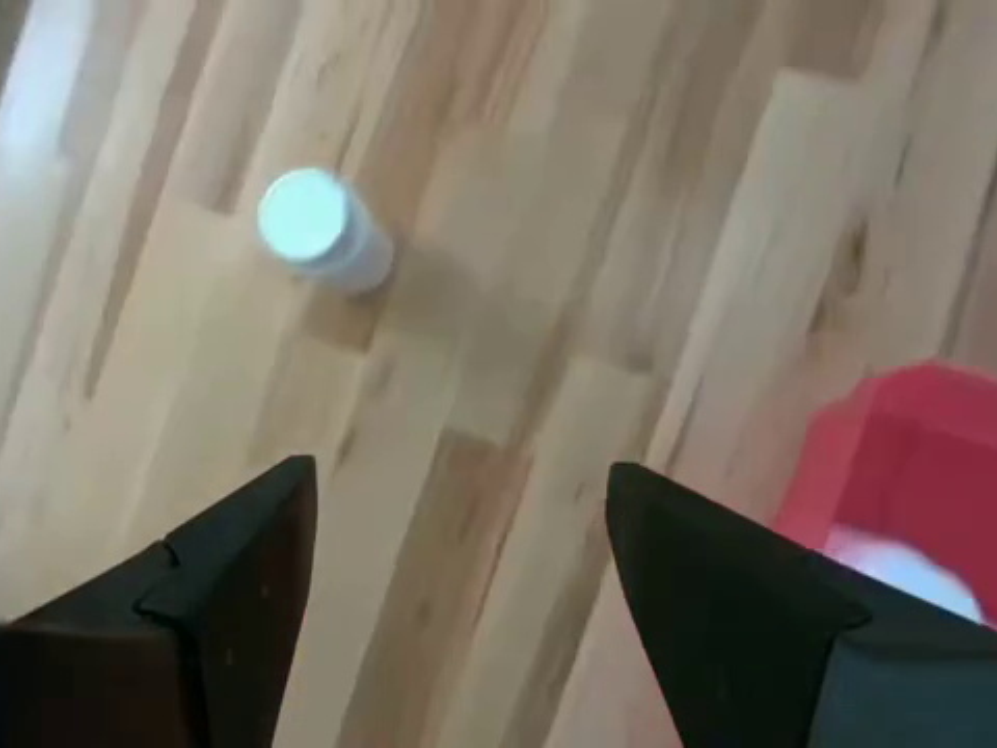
(1) Say how far the tool tip is from the white bottle at 320,231. A rough figure will do. Reply in plain English.
Solution: Measured from the fingertips, the white bottle at 320,231 is 17cm away.
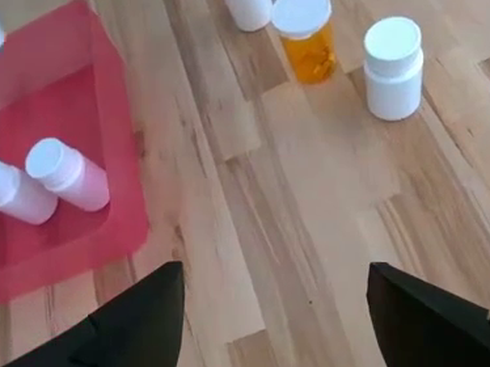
(2) Say how far the tool tip is from the white-capped white bottle at 253,8. A rough figure will do. Reply in plain English.
Solution: Measured from the fingertips, the white-capped white bottle at 253,8 is 34cm away.
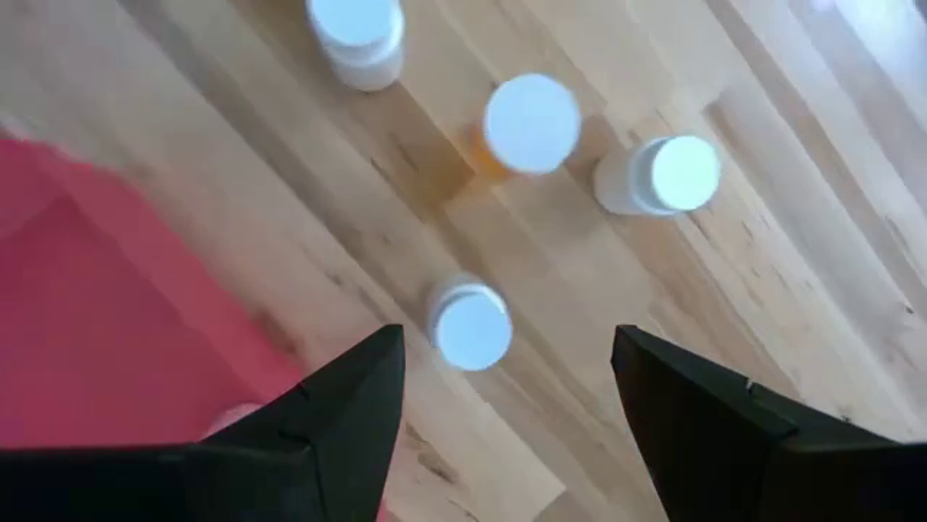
(3) Say how far the tool tip is from the white bottle at 358,26. A rough figure will do. Reply in plain English.
Solution: Measured from the fingertips, the white bottle at 358,26 is 16cm away.
